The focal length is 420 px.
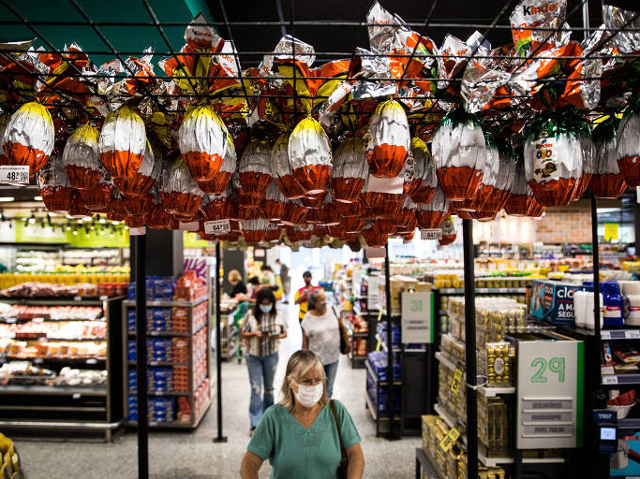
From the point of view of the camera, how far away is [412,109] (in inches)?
53.8

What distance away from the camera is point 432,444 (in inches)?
122

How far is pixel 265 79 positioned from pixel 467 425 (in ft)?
6.73

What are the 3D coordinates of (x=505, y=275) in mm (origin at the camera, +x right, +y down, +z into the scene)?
(2533, 493, 5698)

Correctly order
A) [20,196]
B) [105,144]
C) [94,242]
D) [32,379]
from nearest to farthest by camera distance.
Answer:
[105,144], [32,379], [20,196], [94,242]

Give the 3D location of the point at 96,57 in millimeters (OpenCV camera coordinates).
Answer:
(-1493, -1220, 2764)

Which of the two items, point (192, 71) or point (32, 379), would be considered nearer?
point (192, 71)

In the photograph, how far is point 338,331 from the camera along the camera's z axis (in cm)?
475

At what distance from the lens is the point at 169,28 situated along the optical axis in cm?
252

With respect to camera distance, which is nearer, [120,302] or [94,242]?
[120,302]

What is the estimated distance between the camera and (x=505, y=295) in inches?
200

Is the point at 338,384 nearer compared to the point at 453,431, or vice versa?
the point at 453,431

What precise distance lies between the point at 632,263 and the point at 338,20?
863cm

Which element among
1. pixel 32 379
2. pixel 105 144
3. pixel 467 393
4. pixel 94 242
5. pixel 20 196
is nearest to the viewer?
pixel 105 144

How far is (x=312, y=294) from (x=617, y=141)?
3.73 m

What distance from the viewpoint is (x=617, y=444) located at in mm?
2345

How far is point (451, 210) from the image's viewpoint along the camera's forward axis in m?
1.97

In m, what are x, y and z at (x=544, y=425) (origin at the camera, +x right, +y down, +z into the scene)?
(1.33, 1.10, 2.47)

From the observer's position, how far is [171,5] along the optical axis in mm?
2306

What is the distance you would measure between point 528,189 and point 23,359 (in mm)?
6048

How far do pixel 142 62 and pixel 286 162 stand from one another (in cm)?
52

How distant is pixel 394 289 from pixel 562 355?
95.6 inches

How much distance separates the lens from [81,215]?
1778 mm
